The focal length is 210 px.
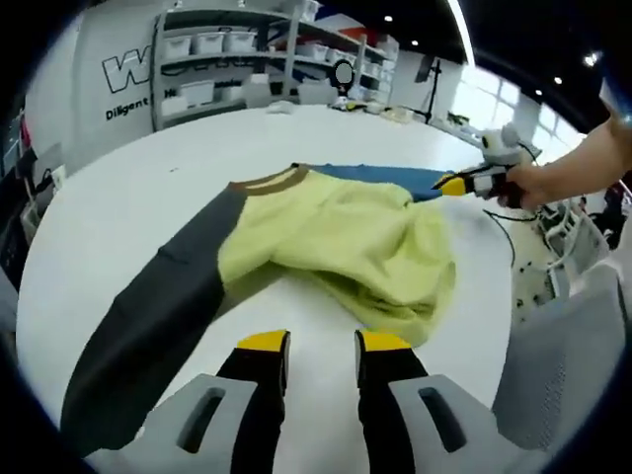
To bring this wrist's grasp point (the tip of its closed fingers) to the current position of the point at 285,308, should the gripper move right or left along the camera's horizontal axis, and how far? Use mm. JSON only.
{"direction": "left", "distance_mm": 26}

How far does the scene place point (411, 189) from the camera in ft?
1.17

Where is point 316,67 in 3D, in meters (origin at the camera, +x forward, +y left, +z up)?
(2.740, 0.063, 2.896)

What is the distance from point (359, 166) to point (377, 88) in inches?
187.61

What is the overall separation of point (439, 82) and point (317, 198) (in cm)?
611.1

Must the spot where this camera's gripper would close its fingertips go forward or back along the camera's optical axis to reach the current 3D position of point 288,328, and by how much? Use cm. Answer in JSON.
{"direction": "forward", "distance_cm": 2.8}

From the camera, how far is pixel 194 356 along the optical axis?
11.9 cm

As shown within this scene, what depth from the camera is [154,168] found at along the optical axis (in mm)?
343

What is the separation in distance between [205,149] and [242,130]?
18.5 cm

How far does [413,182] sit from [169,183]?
1.548 feet

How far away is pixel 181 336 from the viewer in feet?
0.41

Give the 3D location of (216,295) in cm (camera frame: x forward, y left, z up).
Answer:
(15.7, 8.7, -5.0)

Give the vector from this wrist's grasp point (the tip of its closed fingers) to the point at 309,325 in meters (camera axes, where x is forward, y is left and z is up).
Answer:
(0.033, 0.006, -0.021)

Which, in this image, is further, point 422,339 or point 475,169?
point 475,169

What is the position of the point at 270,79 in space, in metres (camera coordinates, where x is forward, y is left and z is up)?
(2.297, 0.709, 2.221)

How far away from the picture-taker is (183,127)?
25.02 inches

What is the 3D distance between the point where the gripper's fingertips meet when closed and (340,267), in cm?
4.4

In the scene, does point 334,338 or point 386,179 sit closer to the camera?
point 334,338

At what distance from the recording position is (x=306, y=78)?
109.11 inches

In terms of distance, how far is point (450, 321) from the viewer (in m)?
0.17

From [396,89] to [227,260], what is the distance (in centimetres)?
565.3

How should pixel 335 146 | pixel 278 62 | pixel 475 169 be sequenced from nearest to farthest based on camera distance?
pixel 475 169 < pixel 335 146 < pixel 278 62

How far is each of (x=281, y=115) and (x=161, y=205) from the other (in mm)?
750

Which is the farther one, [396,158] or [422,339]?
[396,158]

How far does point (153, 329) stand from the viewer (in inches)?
4.62

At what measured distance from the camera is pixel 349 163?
0.41m

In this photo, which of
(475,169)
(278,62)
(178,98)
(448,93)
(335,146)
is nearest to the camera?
(475,169)
